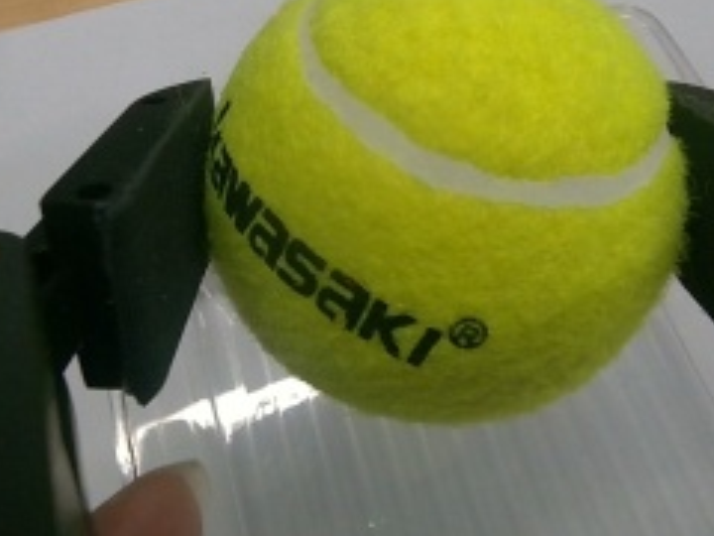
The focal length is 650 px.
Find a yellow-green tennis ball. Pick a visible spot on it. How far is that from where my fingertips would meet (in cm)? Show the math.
Where the fingertips would meet: pixel (421, 153), depth ≈ 10.8 cm
Yellow-green tennis ball: pixel (447, 201), depth ≈ 7.7 cm
Forward = object depth − fingertip depth = 7.7 − 10.8 = -3.1 cm
Right of the fingertips ≈ 0.2 cm
Down from the fingertips ≈ 0.7 cm
Straight-line distance = √(forward² + right² + down²) = √((-3.1)² + 0.2² + 0.7²) = 3.2 cm
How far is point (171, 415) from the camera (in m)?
0.198
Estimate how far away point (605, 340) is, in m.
0.086
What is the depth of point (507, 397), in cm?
8.6
